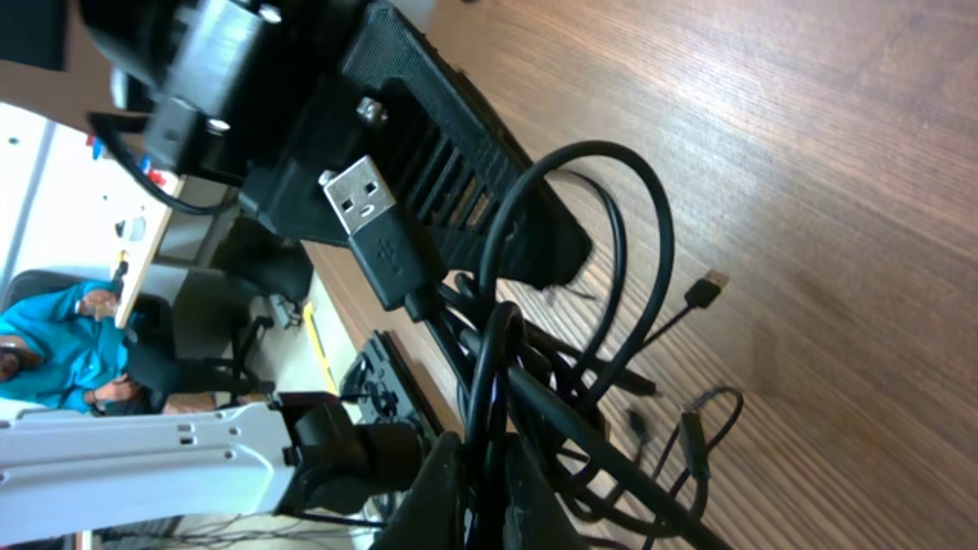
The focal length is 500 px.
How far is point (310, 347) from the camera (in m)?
2.156
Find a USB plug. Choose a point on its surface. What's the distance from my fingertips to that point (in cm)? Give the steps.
Where the fingertips would meet: pixel (483, 456), depth ≈ 9.5 cm
USB plug: pixel (391, 245), depth ≈ 11.2 cm
Forward = object depth - fingertip depth = 11.2 - 9.5 = 1.7 cm
Right of the fingertips ≈ -2.1 cm
Down from the fingertips ≈ -4.1 cm
Straight-line distance = sqrt(forward^2 + right^2 + down^2) = sqrt(1.7^2 + (-2.1)^2 + (-4.1)^2) = 4.9 cm
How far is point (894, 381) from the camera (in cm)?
26.0
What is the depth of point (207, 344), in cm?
268.5
